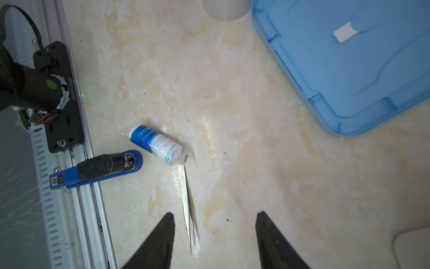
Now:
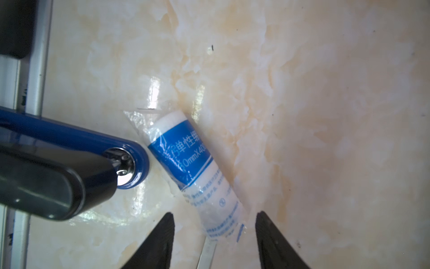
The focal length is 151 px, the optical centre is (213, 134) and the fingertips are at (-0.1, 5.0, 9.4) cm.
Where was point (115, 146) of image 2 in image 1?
[126, 153]
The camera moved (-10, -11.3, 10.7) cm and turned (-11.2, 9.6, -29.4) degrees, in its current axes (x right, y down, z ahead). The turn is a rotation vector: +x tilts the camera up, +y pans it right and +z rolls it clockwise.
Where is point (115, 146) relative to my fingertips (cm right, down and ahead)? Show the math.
In image 1: (126, 153)
Lens distortion: small
Corrected for the turn = (126, 153) rotated by (11.2, -9.6, 29.4) degrees = (97, 66)
Disparity in y = 66 - 146 = -80 px
Pixels from centre = 66 - 134 = -68 px
Depth = (focal length · move down - pixels from centre · move ahead) / disparity = (151 · (-11.3) - (-68) · 10.7) / (-80) = (-1706.3 - (-727.6)) / (-80) = -978.7 / (-80) = 12.2 cm
Right of the camera = (x - centre x) · depth / focal length = (115 - 213) · 12.2 / 151 = -7.9 cm
Down from the camera = (y - centre y) · depth / focal length = (146 - 134) · 12.2 / 151 = 1.0 cm
Offset = (right, down, depth) - fingertips = (-7.9, 1.0, 12.2) - (-0.1, 5.0, 9.4) = (-7.8, -4.0, 2.8) cm
Between the fingers? no
